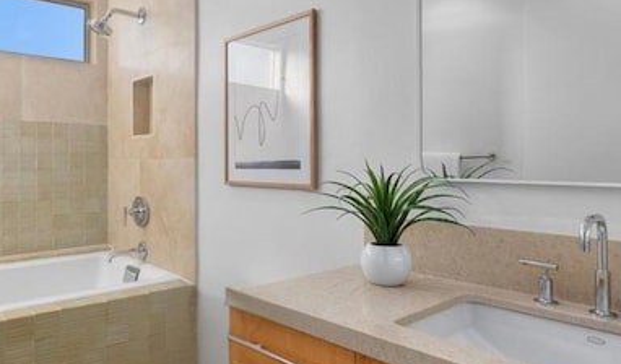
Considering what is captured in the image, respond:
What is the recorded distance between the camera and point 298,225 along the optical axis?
196 centimetres

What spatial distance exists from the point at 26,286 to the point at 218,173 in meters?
1.52

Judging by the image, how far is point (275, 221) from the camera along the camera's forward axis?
2059 millimetres

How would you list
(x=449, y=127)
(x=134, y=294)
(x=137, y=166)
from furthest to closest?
(x=137, y=166) → (x=134, y=294) → (x=449, y=127)

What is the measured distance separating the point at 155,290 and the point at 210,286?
27 cm

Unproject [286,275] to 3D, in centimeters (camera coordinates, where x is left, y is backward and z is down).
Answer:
(10, -202, 38)

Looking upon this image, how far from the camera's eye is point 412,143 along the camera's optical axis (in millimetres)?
1588

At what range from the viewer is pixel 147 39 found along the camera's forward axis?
281cm

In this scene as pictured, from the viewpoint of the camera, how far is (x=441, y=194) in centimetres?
153

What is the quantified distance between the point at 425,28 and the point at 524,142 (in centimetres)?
46

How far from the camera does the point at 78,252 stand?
3.10 m

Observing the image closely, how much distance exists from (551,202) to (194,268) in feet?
5.66

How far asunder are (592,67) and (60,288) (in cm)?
300

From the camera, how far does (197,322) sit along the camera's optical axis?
249 cm

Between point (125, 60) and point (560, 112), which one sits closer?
point (560, 112)

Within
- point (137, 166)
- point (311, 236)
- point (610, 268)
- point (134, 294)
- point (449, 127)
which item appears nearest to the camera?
point (610, 268)

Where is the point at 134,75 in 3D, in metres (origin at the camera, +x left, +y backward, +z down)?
(1.11, -2.95, -0.67)

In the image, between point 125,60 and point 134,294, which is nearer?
point 134,294

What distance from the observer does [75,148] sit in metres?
3.11

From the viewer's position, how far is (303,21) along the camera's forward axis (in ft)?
6.13

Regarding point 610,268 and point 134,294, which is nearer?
point 610,268

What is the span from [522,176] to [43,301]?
1.91 metres

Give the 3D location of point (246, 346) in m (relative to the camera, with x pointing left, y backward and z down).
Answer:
(0.18, -1.32, 0.44)
